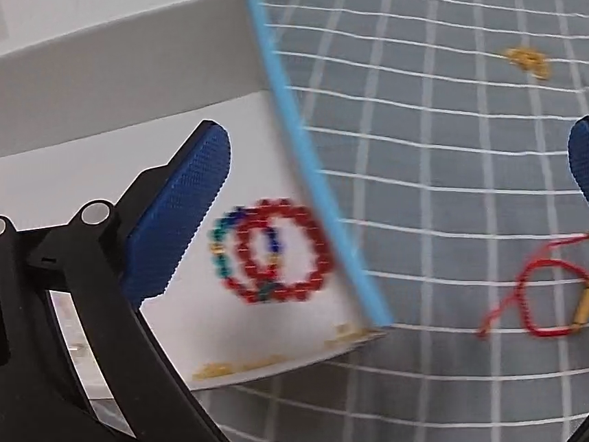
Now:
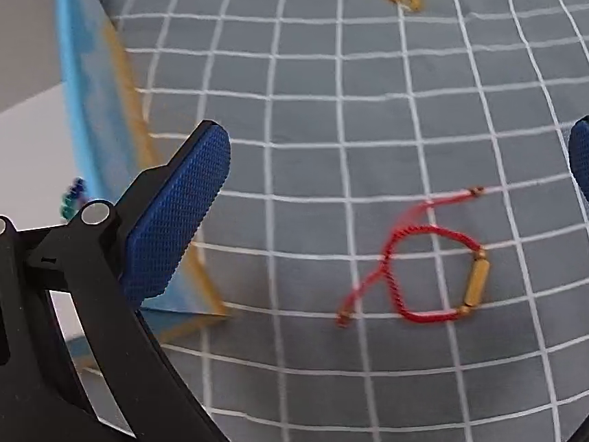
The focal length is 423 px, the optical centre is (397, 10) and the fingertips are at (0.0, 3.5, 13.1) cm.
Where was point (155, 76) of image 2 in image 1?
[314, 115]
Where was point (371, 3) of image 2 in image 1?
[506, 68]
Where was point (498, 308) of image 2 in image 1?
out of view
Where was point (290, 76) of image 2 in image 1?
[441, 128]
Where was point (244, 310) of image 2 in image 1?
[398, 327]
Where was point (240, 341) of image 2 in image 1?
[391, 353]
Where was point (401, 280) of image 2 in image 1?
[530, 302]
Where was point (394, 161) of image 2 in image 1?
[529, 207]
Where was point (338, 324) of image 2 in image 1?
[478, 337]
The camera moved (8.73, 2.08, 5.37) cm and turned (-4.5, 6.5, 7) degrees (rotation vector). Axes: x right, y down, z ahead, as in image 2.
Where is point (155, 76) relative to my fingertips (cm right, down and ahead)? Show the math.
Match in image 1: (314, 115)
Lens distortion: too large to triangulate
Estimated depth ≈ 28.7 cm
Right of the camera ≈ -18.8 cm
Down from the camera ≈ 5.2 cm
From the fingertips = (right, down, depth) - fingertips = (-18.8, 5.2, 28.7) - (0.0, 3.5, 13.1) = (-18.8, 1.7, 15.6) cm
If I closed now, would that point be between the fingertips? no
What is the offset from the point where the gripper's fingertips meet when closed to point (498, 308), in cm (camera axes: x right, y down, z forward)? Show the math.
Match in image 1: out of view, so can't triangulate
Estimated depth ≈ 19.5 cm
Right of the camera ≈ 5.9 cm
Down from the camera ≈ 17.2 cm
From the fingertips = (right, down, depth) - fingertips = (5.9, 17.2, 19.5) - (0.0, 3.5, 13.1) = (5.9, 13.7, 6.4) cm
If I closed now, would that point be between the fingertips? no
